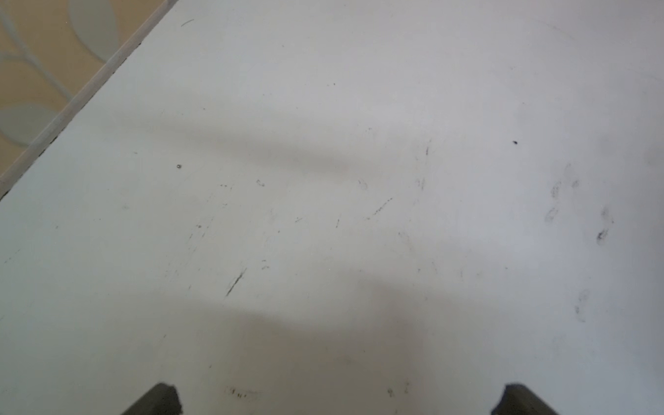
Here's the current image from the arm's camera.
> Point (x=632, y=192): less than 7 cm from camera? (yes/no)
no
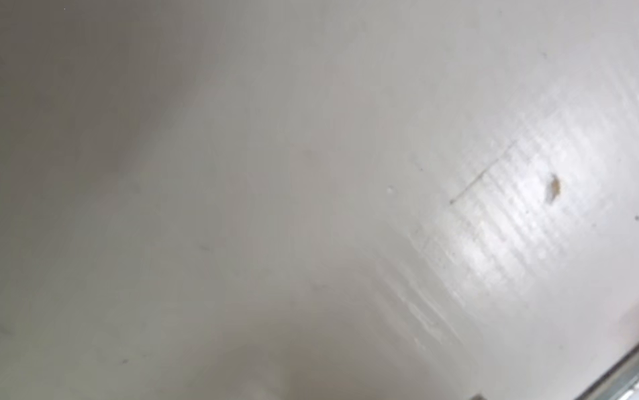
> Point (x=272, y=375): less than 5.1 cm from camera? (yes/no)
no
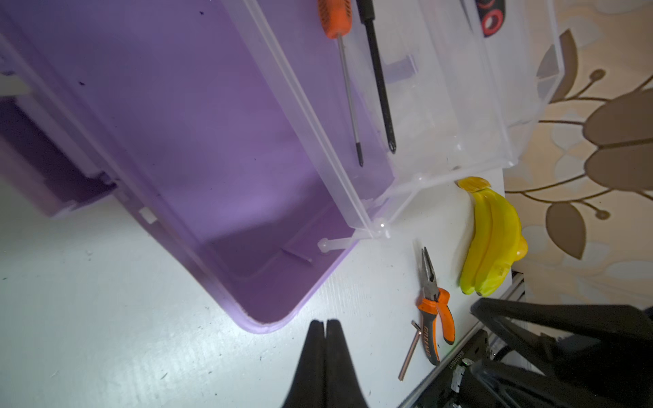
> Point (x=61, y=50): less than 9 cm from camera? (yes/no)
no
